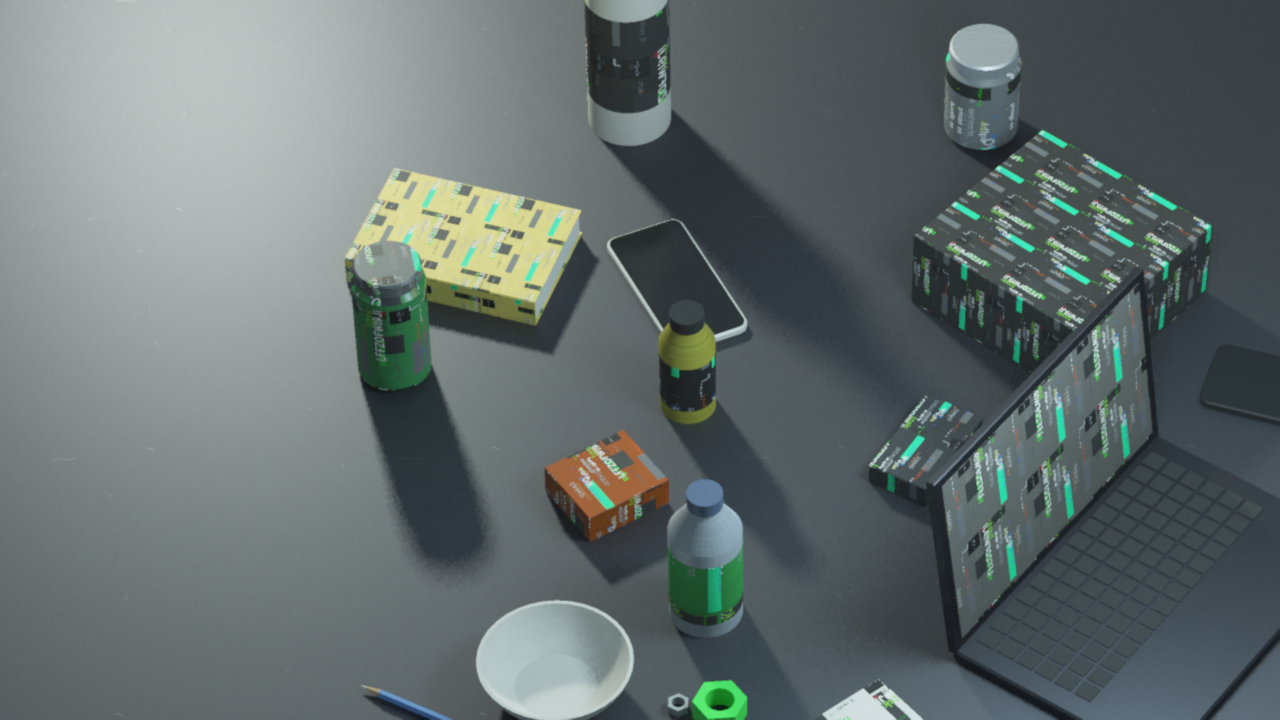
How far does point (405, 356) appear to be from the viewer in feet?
13.238

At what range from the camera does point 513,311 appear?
4119 mm

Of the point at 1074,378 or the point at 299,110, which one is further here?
the point at 299,110

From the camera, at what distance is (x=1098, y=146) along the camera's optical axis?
4.271 m

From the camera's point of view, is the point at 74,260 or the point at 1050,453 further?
the point at 74,260

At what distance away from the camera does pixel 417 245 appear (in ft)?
13.633

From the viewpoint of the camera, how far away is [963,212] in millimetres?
4095

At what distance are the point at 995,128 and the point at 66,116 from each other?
0.854 meters

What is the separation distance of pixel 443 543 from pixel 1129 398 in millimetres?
589

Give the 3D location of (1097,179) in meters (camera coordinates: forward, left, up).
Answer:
(4.121, -0.402, 0.159)

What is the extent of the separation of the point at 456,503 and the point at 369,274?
20.8cm

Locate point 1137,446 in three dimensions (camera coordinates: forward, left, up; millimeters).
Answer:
(3974, -421, -73)

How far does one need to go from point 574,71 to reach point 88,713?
863 millimetres

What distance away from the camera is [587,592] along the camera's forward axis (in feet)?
12.803

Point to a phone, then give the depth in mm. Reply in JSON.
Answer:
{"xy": [674, 276], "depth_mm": 4151}

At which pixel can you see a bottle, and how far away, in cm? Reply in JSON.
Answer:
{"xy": [705, 563], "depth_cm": 380.0}

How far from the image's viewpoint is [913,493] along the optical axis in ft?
12.993

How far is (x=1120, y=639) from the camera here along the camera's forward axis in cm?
384.0
